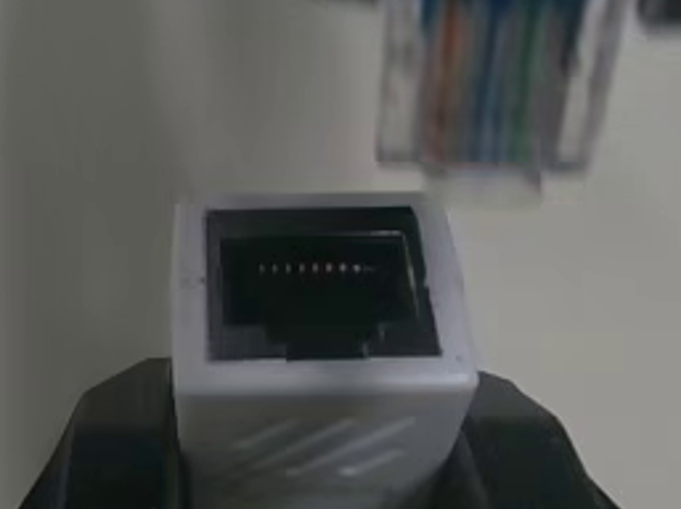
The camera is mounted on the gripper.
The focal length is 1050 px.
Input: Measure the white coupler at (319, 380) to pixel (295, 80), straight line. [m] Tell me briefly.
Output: Around 0.072 metres, point to point.
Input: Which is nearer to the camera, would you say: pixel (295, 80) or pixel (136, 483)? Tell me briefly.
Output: pixel (136, 483)
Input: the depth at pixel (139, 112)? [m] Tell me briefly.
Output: Looks like 0.129 metres.
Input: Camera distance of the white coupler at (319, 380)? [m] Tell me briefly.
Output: Maybe 0.070 metres.
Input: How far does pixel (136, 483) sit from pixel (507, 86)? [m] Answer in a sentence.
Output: That's roughly 0.035 metres.
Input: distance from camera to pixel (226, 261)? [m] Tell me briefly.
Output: Somewhere near 0.076 metres.
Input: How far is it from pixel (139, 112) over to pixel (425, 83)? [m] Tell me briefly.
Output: Somewhere around 0.070 metres.
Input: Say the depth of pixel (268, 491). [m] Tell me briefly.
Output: Somewhere near 0.078 metres.
